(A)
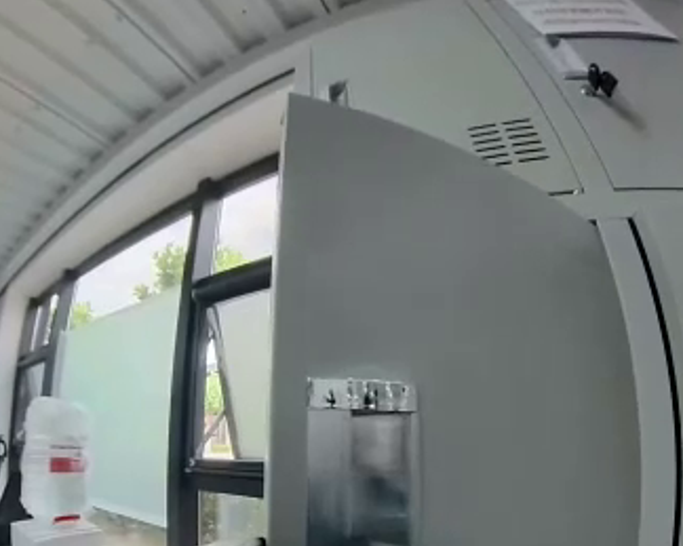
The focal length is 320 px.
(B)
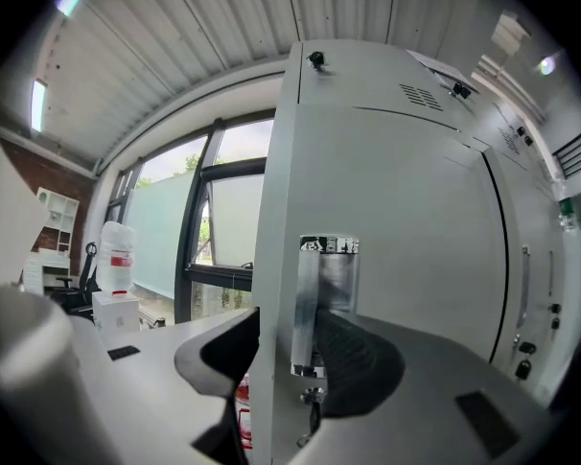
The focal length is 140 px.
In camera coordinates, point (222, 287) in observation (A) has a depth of 1.4 meters.
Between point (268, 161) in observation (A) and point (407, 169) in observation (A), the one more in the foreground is point (407, 169) in observation (A).
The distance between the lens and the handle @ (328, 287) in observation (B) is 0.1 meters.
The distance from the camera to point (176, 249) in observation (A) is 1.7 meters.
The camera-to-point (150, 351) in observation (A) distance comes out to 1.5 meters.
